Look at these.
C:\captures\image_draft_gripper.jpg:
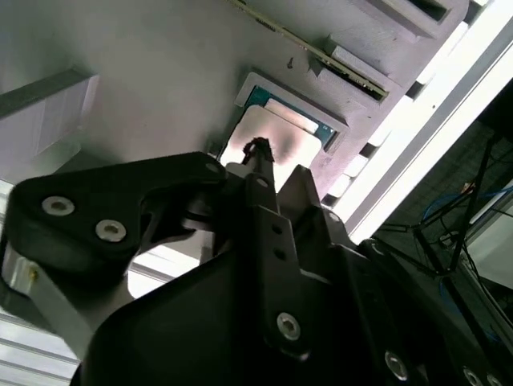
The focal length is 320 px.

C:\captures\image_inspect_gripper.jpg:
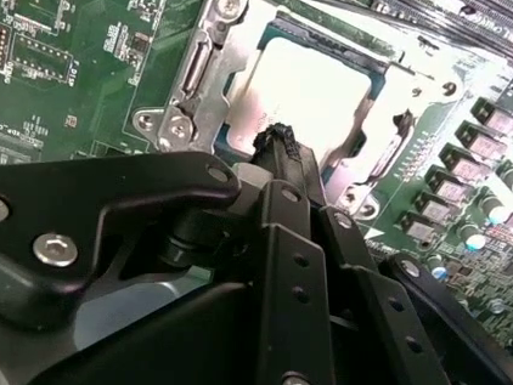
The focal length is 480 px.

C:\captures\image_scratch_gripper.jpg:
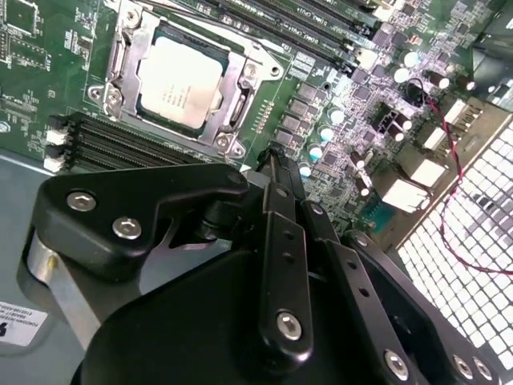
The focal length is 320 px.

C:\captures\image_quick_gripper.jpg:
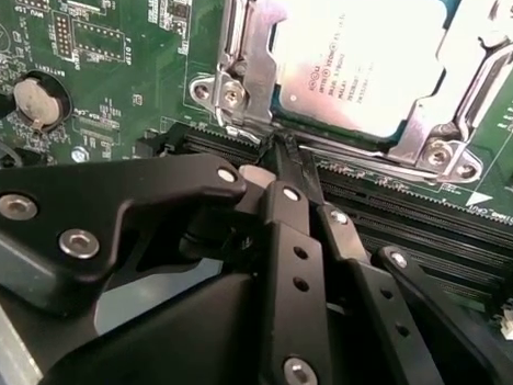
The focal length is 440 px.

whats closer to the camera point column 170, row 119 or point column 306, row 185 That's point column 306, row 185.
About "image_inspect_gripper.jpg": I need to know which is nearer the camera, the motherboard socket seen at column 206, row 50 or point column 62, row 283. Point column 62, row 283, by the look of it.
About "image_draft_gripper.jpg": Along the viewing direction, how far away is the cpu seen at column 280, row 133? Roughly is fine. 16cm or so.
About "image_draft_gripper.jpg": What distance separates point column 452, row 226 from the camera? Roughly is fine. Its depth is about 116cm.
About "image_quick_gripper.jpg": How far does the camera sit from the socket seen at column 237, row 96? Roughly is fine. About 15cm from the camera.
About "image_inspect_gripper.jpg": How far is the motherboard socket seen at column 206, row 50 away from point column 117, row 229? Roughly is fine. Just about 9cm.
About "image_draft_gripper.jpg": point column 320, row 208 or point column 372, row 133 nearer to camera Point column 320, row 208, I think.
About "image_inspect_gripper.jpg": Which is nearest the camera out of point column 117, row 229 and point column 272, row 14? Point column 117, row 229 is closest.
